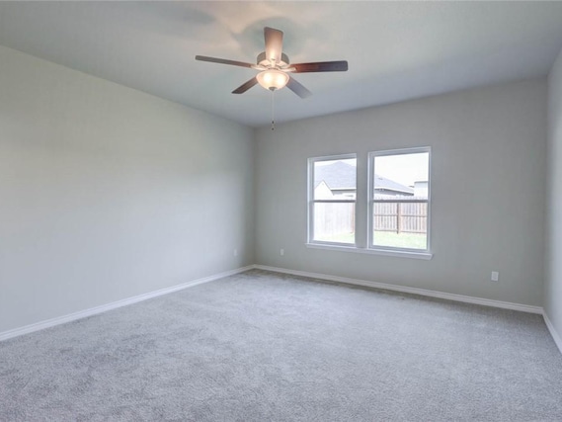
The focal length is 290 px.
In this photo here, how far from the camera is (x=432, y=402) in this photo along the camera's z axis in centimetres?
183

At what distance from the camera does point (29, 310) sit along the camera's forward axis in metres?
3.02

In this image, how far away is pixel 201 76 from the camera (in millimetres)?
3401

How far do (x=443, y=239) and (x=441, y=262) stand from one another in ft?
1.03

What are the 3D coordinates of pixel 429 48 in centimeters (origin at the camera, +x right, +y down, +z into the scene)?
(140, -153, 269)

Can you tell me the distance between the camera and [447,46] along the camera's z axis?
8.68 feet

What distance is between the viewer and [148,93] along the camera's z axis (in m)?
3.98

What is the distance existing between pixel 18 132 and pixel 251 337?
3.00m

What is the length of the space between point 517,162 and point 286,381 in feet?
11.7

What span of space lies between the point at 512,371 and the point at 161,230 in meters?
4.13

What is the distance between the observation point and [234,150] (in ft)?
17.5

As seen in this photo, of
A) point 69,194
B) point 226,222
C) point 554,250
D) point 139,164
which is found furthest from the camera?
point 226,222

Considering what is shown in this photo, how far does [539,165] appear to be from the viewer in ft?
10.6

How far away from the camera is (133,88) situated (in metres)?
3.81

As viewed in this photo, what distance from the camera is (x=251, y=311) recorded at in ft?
11.3

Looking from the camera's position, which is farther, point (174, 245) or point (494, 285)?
point (174, 245)

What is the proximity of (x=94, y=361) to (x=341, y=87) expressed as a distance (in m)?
3.81

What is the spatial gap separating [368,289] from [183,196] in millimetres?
3122

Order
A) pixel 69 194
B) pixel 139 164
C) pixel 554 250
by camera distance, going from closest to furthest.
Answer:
1. pixel 554 250
2. pixel 69 194
3. pixel 139 164

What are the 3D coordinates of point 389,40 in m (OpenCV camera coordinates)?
(0.98, -1.53, 2.56)

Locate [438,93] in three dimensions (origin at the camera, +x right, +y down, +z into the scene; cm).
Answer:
(210, -157, 380)

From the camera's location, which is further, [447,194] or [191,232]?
[191,232]

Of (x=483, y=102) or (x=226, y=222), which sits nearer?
(x=483, y=102)
